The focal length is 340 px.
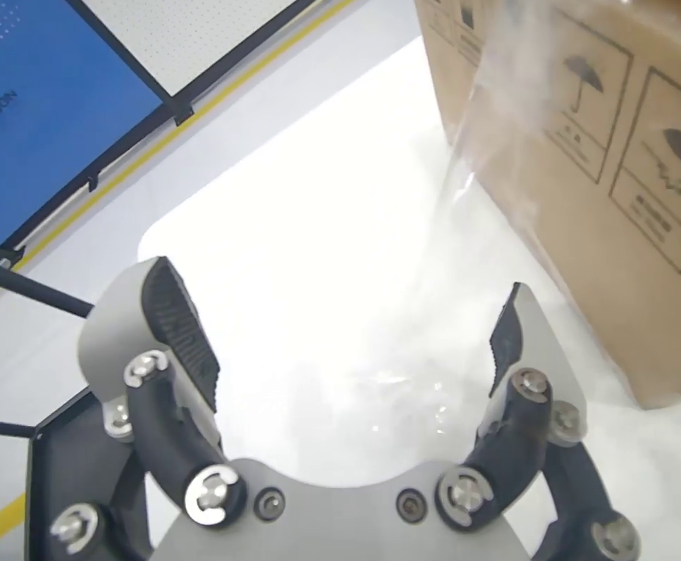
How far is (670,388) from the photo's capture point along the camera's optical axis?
12.8 cm

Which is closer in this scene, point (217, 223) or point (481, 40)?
point (481, 40)

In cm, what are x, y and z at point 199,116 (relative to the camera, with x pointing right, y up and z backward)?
(-82.2, 96.1, -190.3)

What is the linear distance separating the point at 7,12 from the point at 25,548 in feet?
6.837

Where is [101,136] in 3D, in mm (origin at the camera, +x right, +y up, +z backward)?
(-1387, 837, -1862)

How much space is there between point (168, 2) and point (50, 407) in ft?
6.444

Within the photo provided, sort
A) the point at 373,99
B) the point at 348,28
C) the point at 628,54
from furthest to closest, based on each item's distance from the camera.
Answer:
the point at 348,28 → the point at 373,99 → the point at 628,54

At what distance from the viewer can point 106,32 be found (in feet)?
5.099

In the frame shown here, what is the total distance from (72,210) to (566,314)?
2.659 m

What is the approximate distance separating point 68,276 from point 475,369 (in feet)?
7.014

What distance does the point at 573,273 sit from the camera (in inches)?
6.54

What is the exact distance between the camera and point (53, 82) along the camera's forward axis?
1586 millimetres

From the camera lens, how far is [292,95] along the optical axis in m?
1.589

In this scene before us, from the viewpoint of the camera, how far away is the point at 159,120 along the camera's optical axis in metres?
1.954

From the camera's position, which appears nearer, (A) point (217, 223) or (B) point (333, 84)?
(A) point (217, 223)

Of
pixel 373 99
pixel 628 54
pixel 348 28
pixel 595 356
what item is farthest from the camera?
pixel 348 28

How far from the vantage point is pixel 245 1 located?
1733 mm

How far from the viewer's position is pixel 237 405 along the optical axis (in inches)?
10.03

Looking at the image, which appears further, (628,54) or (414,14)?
(414,14)

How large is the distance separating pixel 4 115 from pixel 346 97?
86.72 inches

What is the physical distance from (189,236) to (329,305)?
0.683 feet

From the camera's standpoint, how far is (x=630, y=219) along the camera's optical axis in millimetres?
105

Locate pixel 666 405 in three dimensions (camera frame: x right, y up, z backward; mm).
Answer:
(154, -60, -150)
